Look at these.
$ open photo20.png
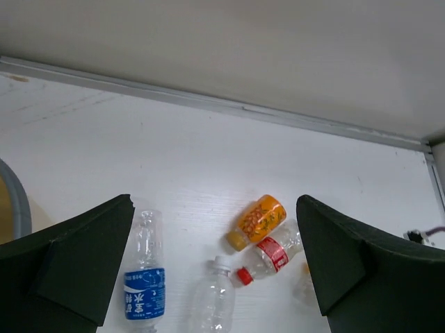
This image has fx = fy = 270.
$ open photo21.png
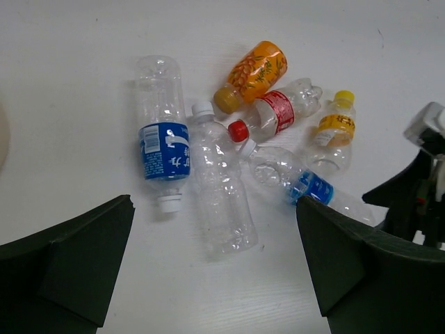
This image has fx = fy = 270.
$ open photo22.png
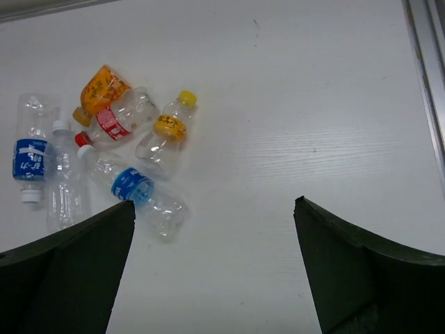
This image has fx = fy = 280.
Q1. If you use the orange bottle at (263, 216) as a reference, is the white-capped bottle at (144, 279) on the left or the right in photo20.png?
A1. left

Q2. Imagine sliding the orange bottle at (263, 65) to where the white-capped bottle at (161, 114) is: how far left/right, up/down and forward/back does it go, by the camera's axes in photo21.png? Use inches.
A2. left: 5.4, down: 3.1, back: 1.6

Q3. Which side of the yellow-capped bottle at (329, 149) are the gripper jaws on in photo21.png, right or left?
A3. left

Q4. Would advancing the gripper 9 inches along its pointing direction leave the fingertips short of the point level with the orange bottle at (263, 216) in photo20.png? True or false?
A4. False.

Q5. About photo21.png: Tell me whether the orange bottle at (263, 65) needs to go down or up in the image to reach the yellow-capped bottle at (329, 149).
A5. down

